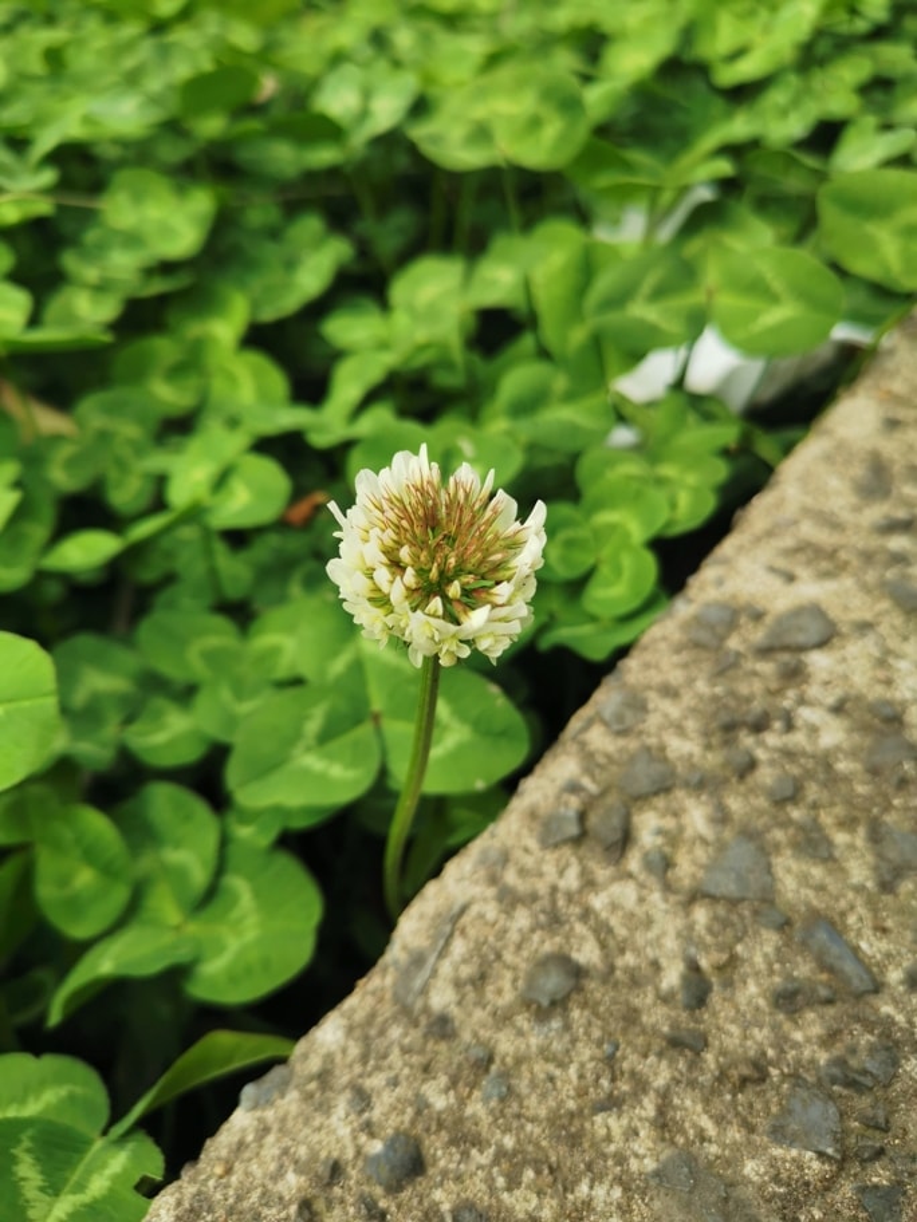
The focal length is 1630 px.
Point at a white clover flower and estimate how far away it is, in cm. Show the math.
Location: (437, 560)
Endpoints: (333, 501), (528, 619)
Size in pixels = sqrt((528 - 333)**2 + (619 - 501)**2) = 228 px
Actual size ~ 2.2 cm
Depth = focal length * actual size / size in pixels = 1630 * 2.2 / 228 = 15.7 cm
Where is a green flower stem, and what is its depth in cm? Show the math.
Location: (412, 785)
Endpoints: (393, 919), (436, 659)
Size in pixels = sqrt((436 - 393)**2 + (919 - 659)**2) = 264 px
Actual size ~ 2.9 cm
Depth = focal length * actual size / size in pixels = 1630 * 2.9 / 264 = 17.9 cm
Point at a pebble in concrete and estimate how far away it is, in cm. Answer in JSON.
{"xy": [798, 630], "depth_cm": 19.0}
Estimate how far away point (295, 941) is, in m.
0.19
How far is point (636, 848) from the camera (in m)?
0.17
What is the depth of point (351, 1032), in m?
0.17
